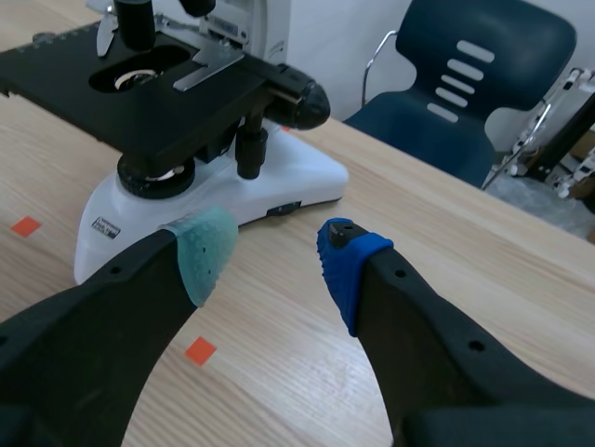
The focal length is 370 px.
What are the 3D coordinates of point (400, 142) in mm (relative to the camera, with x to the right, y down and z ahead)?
(290, -239, 1091)

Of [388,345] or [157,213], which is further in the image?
[157,213]

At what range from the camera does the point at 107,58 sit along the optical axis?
0.245m

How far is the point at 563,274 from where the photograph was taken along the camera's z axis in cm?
44.1

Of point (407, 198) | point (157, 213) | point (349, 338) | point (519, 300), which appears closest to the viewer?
point (157, 213)

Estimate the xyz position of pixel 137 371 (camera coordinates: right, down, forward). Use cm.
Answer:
(-3.6, 3.2, 7.8)

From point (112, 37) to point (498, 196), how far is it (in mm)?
1619

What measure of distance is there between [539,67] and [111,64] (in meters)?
1.089

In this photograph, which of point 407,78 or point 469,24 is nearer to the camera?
point 469,24

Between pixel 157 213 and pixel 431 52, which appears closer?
pixel 157 213

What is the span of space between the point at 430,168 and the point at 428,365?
1.658 ft

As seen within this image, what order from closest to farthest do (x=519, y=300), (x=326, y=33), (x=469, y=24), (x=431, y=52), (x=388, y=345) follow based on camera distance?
(x=388, y=345) → (x=519, y=300) → (x=469, y=24) → (x=431, y=52) → (x=326, y=33)

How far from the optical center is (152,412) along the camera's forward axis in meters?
0.273

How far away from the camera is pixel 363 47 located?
1202mm

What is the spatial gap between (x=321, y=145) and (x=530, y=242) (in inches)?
11.97

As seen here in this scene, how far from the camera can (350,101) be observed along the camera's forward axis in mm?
1334

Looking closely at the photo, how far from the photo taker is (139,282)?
7.6 cm

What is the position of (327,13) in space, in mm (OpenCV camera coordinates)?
(78, -668, 1159)

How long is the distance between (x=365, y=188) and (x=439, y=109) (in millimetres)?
878

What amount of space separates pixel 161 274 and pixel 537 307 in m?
0.441

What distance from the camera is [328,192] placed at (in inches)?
16.60

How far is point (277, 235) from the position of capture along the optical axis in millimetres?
401

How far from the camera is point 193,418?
0.275 metres
